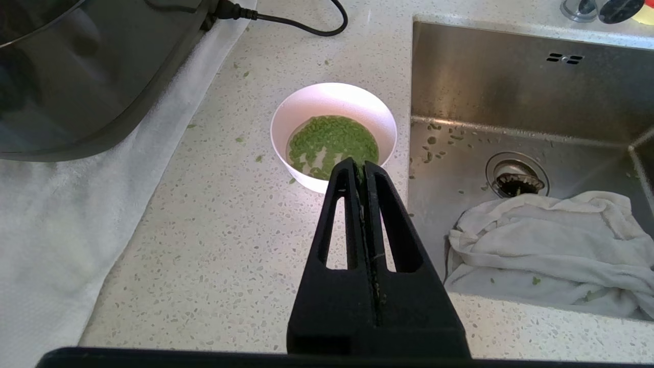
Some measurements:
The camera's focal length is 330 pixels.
please estimate depth for pixel (x=556, y=331)
Tell me briefly. -> 26.3 cm or so.
Estimate how far from the lens the bowl at (x=333, y=134) is. Tell me briefly. -> 34.6 cm or so.
Checking: how far is pixel (x=6, y=66) from the sink at (x=511, y=102)? Tell me briefly. -> Roughly 65.6 cm.
Which lies at the greater depth: the sink at (x=511, y=102) or pixel (x=6, y=66)? Tell me briefly. -> The sink at (x=511, y=102) lies farther out.
Is the distance from the camera to pixel (x=439, y=31) greater than the distance to pixel (x=449, y=124)? -> no
In this photo, does pixel (x=285, y=226) lie less than 20 cm from the point the shot was taken from? -> no
From where this photo was taken, how far away is pixel (x=241, y=331)? Tell me briefly. -> Somewhere near 27.2 cm.
Where along the depth axis is pixel (x=252, y=339), counting from the camera? Tell me briefly. -> Approximately 26.9 cm.
